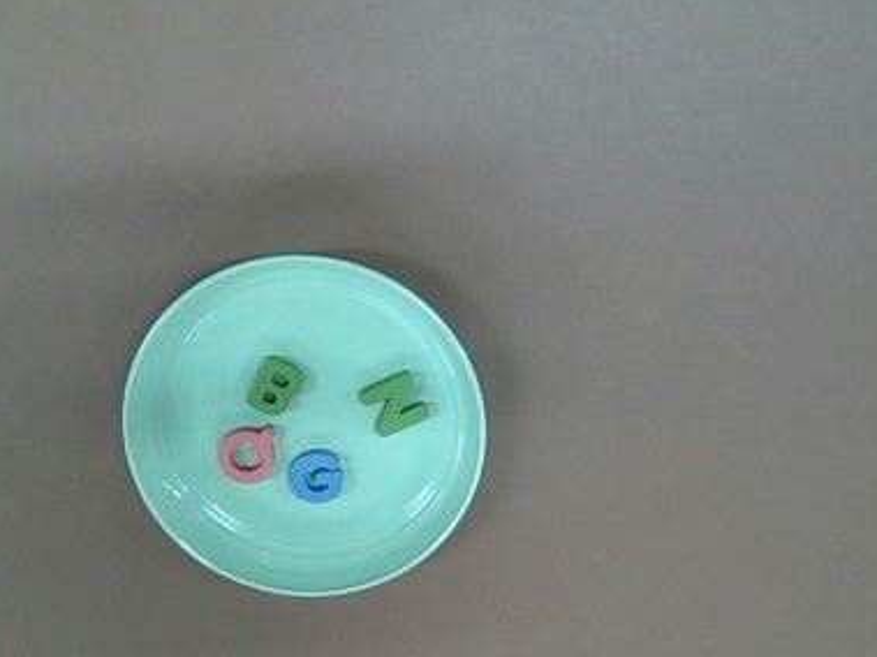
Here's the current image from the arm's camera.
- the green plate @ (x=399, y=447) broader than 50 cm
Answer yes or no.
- No.
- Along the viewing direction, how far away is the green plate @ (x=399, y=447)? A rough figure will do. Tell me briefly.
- Close to 51 cm.
